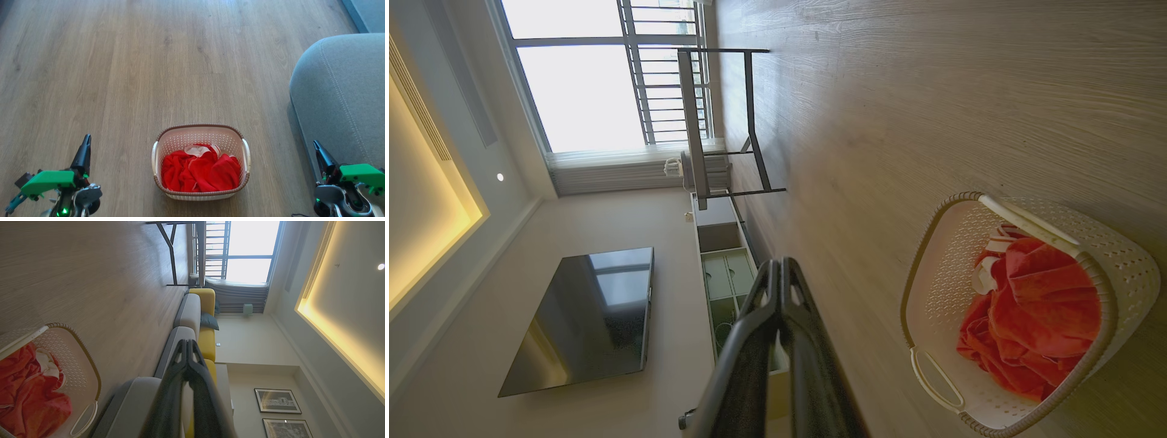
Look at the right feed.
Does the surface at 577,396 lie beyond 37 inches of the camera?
yes
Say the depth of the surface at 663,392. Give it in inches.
62.2 inches
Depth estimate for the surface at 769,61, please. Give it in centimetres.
161.7 centimetres
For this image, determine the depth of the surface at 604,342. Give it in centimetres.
175.6 centimetres
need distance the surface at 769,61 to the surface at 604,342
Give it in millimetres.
1879 millimetres
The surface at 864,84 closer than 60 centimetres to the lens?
no
